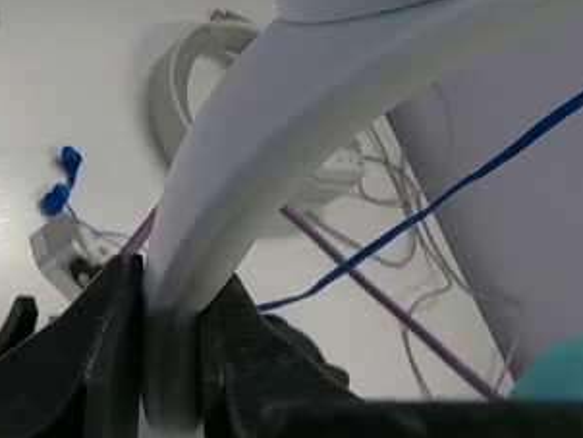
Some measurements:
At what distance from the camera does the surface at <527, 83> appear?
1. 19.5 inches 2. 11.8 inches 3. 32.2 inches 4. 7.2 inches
3
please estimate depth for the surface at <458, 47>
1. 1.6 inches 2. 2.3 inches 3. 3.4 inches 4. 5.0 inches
3
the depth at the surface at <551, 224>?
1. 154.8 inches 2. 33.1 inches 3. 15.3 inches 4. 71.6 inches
2
